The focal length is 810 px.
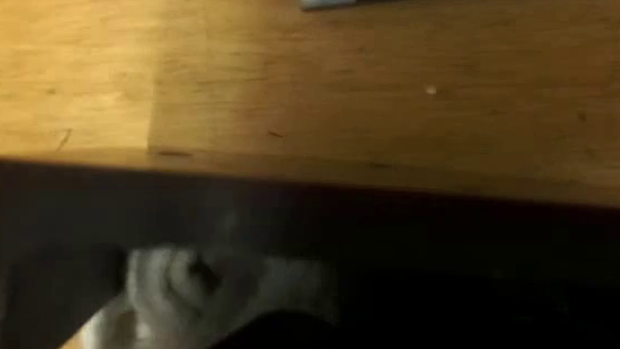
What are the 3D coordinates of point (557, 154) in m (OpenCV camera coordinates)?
(0.070, -0.006, 0.236)

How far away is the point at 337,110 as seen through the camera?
0.236 meters

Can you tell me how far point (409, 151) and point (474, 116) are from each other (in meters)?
0.021

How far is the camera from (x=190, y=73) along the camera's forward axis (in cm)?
23.6

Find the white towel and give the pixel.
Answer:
(163, 329)

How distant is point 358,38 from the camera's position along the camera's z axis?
0.235 metres

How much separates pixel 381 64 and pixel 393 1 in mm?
18

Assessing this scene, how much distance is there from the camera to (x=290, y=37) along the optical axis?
23.5 centimetres

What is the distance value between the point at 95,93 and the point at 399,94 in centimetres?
8.9

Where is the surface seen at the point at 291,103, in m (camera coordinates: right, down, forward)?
(-0.005, -0.021, 0.236)

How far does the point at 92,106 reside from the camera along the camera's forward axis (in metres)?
0.236

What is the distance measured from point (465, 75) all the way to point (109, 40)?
0.104m

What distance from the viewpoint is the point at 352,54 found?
9.26 inches

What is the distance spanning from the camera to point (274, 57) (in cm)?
23.5

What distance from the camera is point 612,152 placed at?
0.236 metres
